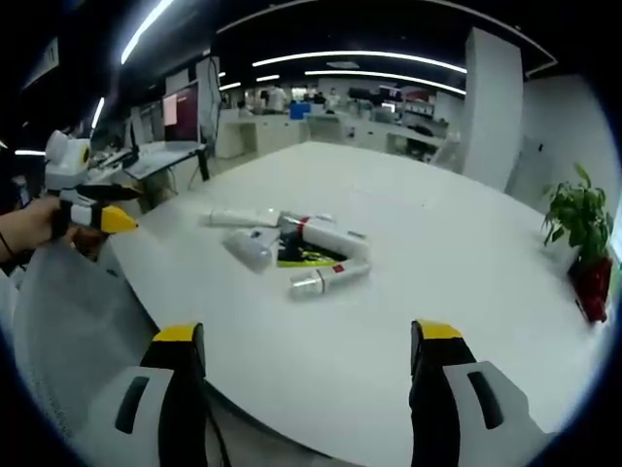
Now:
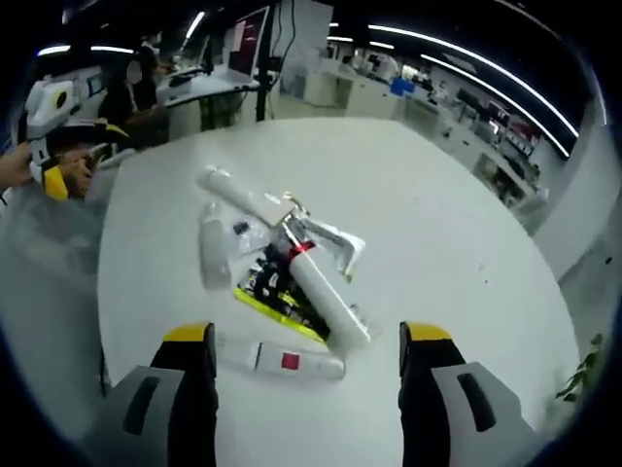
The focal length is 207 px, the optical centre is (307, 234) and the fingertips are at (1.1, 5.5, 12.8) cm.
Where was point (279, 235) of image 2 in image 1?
[283, 228]
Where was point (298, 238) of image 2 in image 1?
[297, 219]
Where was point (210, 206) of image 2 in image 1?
[226, 231]
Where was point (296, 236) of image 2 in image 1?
[296, 218]
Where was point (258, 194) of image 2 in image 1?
[253, 213]
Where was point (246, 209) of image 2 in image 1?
[249, 225]
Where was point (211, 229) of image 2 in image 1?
[240, 237]
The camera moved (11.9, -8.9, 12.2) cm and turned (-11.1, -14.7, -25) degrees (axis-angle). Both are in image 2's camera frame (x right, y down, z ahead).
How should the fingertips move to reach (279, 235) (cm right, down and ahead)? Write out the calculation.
In image 1: (283, 228)
Lens distortion: small
With the camera's turn undone = (283, 228) rotated by (11.1, 14.7, 25) degrees = (349, 190)
Shift in x = 349 - 279 = 70 px
Pixels from centre = 349 - 307 = 42 px
Depth = (focal length * move right - pixels from centre * move ahead) / shift = (207 * 11.9 - 42 * 12.2) / 70 = (2463.3 - 512.4) / 70 = 1950.9 / 70 = 27.9 cm
Right of the camera = (x - centre x) * depth / focal length = (279 - 307) * 27.9 / 207 = -3.8 cm
Down from the camera = (y - centre y) * depth / focal length = (235 - 234) * 27.9 / 207 = 0.1 cm
From the fingertips = (right, down, depth) - fingertips = (-3.8, 0.1, 27.9) - (1.1, 5.5, 12.8) = (-4.9, -5.4, 15.1) cm
Between the fingers? no
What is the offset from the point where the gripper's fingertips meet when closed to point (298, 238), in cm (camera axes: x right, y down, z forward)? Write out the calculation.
In image 1: (297, 219)
Lens distortion: small
With the camera's turn undone = (297, 219) rotated by (11.1, 14.7, 25) degrees = (367, 187)
Shift in x = 367 - 298 = 69 px
Pixels from centre = 367 - 307 = 60 px
Depth = (focal length * move right - pixels from centre * move ahead) / shift = (207 * 11.9 - 60 * 12.2) / 69 = (2463.3 - 732) / 69 = 1731.3 / 69 = 25.1 cm
Right of the camera = (x - centre x) * depth / focal length = (298 - 307) * 25.1 / 207 = -1.1 cm
Down from the camera = (y - centre y) * depth / focal length = (238 - 234) * 25.1 / 207 = 0.5 cm
From the fingertips = (right, down, depth) - fingertips = (-1.1, 0.5, 25.1) - (1.1, 5.5, 12.8) = (-2.2, -5.0, 12.3) cm
Between the fingers? no
